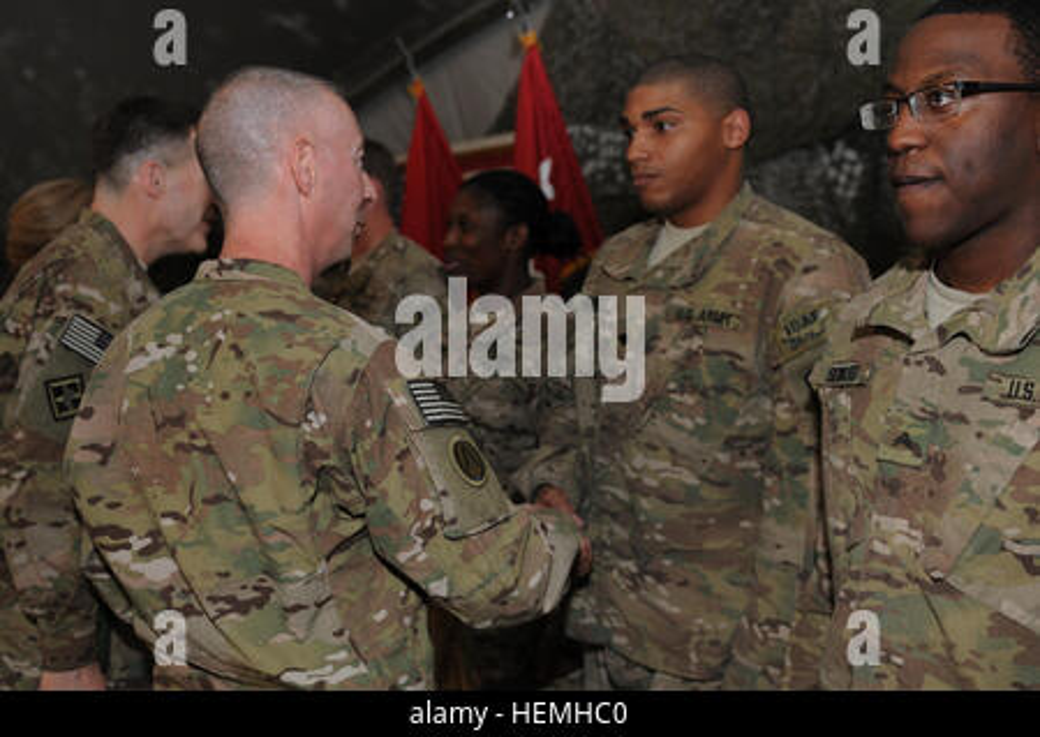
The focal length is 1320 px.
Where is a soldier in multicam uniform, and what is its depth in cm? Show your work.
Pixel: (699, 405)
Edge pixels: (676, 687), (722, 63)
Size in the image = sqrt((722 - 676)^2 + (687 - 63)^2) = 626 px
Actual size: about 91.7 cm
Depth = focal length * actual size / size in the image = 1320 * 91.7 / 626 = 193.4 cm
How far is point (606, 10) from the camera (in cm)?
283.8
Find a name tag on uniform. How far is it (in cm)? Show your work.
Pixel: (706, 317)
Edge pixels: (666, 310), (743, 322)
Size in the image = sqrt((743 - 666)^2 + (322 - 310)^2) = 78 px
Actual size: about 11.1 cm
Depth = focal length * actual size / size in the image = 1320 * 11.1 / 78 = 187.8 cm
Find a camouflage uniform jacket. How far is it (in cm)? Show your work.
Pixel: (294, 493)
Edge pixels: (95, 373), (511, 622)
Size in the image = sqrt((511 - 95)^2 + (622 - 373)^2) = 485 px
Actual size: about 52.2 cm
Depth = focal length * actual size / size in the image = 1320 * 52.2 / 485 = 142.1 cm
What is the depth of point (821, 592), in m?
1.590
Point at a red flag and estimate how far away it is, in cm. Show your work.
Pixel: (551, 153)
Edge pixels: (521, 38), (558, 285)
Size in the image = sqrt((558 - 521)^2 + (285 - 38)^2) = 250 px
Actual size: about 56.3 cm
Depth = focal length * actual size / size in the image = 1320 * 56.3 / 250 = 297.3 cm
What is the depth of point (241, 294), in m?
1.420
